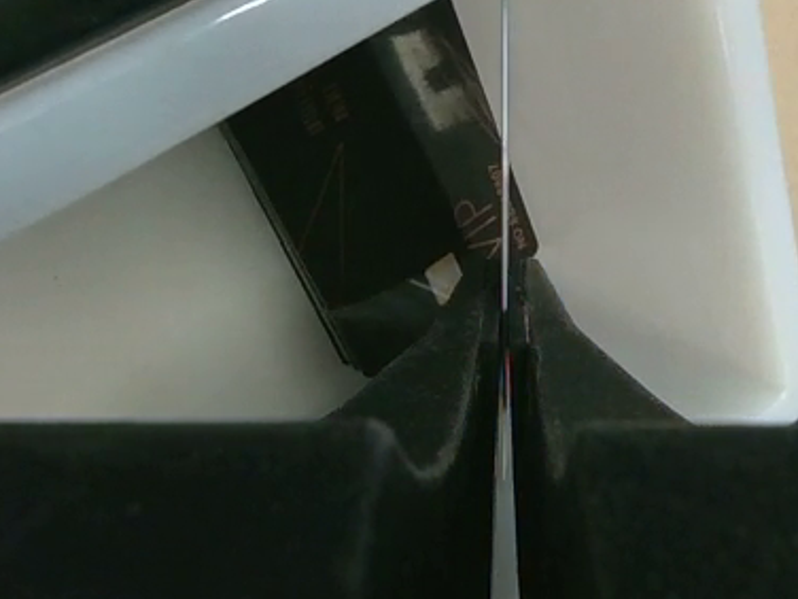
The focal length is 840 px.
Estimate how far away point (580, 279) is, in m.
0.19
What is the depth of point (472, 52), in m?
0.18
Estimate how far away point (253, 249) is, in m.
0.17
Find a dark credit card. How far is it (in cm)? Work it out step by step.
Position in the image: (372, 158)
Edges: (287, 249), (499, 137)
Size in pixels = sqrt((499 - 287)**2 + (249 - 137)**2) = 240 px
Actual size ~ 5.4 cm
Depth = focal length * actual size / size in pixels = 840 * 5.4 / 240 = 18.9 cm
